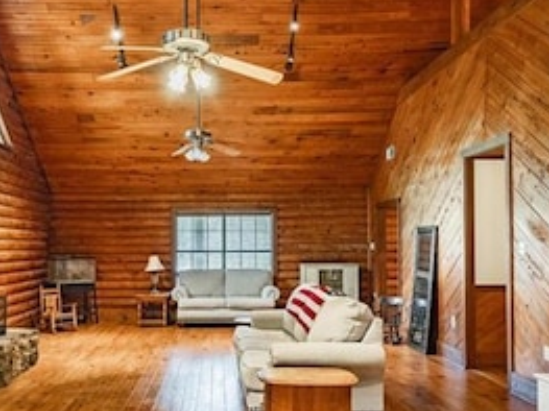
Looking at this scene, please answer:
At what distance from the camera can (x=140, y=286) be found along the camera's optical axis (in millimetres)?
10781

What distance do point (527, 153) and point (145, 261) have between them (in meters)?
7.12

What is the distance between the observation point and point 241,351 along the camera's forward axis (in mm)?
5145

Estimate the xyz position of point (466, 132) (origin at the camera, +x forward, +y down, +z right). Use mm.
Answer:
(6626, -725, 1909)

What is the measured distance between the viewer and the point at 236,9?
7913 mm

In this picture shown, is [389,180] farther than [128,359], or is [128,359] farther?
[389,180]

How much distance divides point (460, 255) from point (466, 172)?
33.9 inches

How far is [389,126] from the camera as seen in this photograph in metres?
9.75

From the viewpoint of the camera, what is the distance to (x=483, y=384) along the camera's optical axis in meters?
5.84

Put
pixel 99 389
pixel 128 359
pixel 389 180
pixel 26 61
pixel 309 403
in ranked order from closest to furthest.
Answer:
pixel 309 403 → pixel 99 389 → pixel 128 359 → pixel 26 61 → pixel 389 180

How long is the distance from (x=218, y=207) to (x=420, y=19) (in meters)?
4.64

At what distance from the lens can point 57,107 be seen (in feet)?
29.4

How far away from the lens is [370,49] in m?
8.49

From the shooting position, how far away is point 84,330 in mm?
9411

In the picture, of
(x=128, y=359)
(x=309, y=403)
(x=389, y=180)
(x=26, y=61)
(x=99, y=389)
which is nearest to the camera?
(x=309, y=403)

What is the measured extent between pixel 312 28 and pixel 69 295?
5861mm

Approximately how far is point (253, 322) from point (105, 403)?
1785mm

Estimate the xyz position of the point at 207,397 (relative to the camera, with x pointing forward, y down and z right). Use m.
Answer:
(5.20, 1.62, -0.57)

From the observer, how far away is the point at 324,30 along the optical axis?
8.20 meters

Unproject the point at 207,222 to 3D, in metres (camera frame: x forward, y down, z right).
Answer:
(11.20, 0.31, -1.23)

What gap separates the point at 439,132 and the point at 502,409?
3.45 meters

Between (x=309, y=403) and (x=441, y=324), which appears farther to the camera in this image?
(x=441, y=324)

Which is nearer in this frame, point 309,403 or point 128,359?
point 309,403
